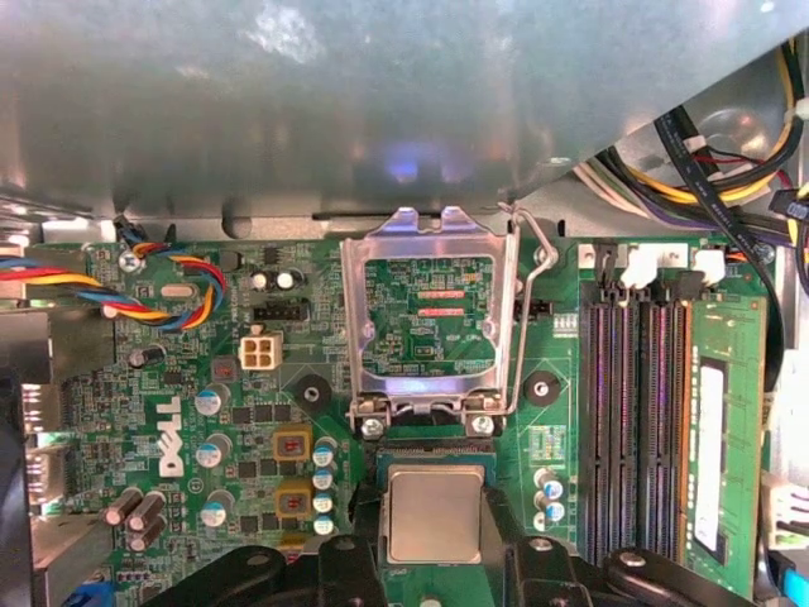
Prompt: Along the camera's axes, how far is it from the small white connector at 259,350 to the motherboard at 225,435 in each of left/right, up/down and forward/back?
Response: 0.6 inches to the left, then 1.1 inches down, then 0.6 inches forward

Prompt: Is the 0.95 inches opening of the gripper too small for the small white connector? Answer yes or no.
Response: no

